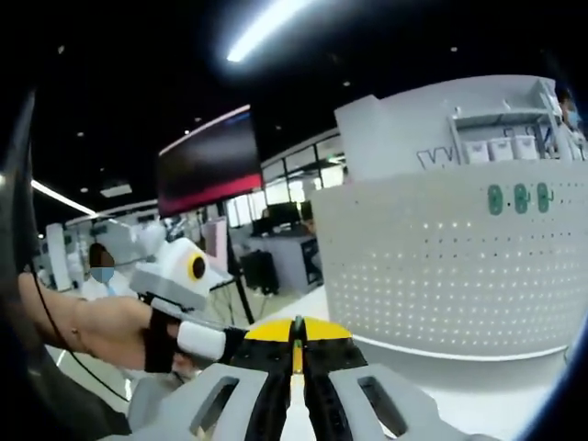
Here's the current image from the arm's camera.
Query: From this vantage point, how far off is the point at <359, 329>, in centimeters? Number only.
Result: 40.8
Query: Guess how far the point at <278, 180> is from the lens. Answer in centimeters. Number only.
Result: 496.6
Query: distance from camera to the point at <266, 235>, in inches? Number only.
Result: 116.5
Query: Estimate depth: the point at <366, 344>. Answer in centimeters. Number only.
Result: 38.5
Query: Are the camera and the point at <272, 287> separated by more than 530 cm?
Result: No
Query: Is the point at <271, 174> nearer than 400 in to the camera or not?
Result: Yes
